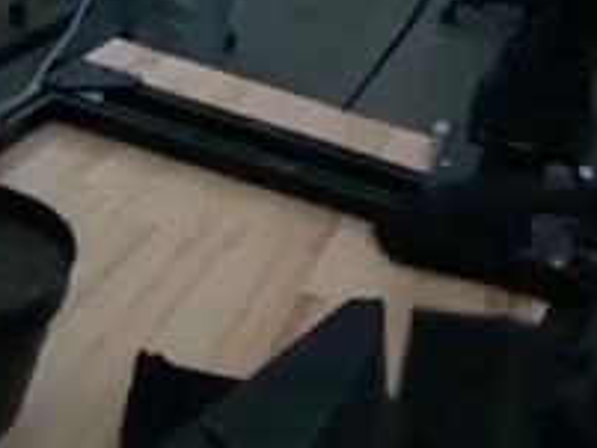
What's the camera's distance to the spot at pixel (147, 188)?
~0.74 m

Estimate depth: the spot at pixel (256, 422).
~0.08 m

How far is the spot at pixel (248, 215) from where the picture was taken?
~0.73 m

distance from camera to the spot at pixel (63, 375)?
~0.55 m

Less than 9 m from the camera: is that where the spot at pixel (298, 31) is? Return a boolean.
true

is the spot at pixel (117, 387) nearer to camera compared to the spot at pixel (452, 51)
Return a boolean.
true

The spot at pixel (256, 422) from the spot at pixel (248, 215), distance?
~0.66 m

